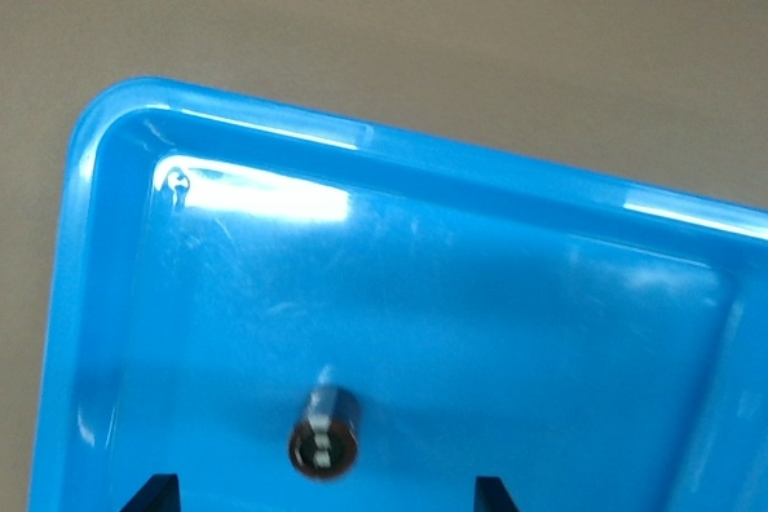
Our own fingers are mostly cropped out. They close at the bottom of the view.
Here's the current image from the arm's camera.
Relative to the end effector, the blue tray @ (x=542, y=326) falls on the right.
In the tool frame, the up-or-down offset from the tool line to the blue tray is 0.050m up.
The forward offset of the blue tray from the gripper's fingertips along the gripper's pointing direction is 0.081m.
